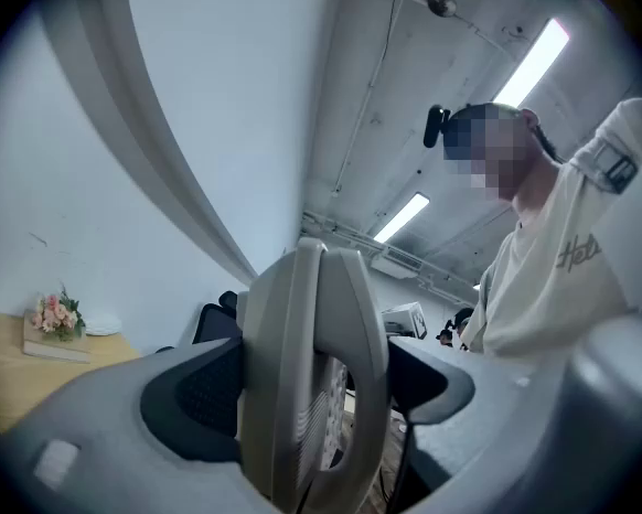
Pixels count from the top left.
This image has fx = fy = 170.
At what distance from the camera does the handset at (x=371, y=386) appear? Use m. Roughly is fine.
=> 0.07 m.
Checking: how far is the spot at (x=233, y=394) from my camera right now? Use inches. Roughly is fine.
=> 3 in.
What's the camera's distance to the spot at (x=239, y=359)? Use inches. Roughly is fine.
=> 4 in.
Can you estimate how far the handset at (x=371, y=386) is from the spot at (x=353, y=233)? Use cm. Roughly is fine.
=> 336 cm.
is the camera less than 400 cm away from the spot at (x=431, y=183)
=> Yes.
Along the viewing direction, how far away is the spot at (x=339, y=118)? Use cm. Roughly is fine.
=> 161 cm.
